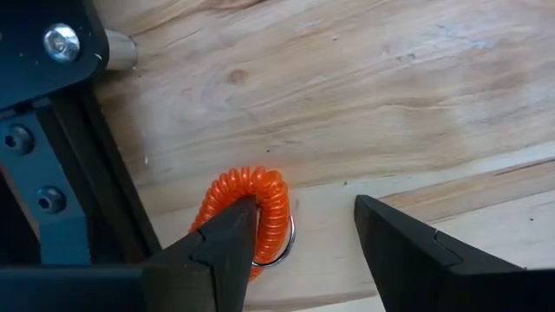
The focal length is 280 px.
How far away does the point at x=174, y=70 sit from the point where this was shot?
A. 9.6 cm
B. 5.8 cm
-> A.
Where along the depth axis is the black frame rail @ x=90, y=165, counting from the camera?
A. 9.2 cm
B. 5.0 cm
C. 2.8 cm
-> A.
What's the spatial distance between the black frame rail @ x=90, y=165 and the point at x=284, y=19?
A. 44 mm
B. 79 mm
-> B.
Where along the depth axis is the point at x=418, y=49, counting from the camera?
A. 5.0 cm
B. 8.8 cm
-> B.
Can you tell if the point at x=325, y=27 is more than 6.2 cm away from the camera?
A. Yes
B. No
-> A.
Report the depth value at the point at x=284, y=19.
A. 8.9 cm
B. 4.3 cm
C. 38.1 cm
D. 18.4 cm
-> A.
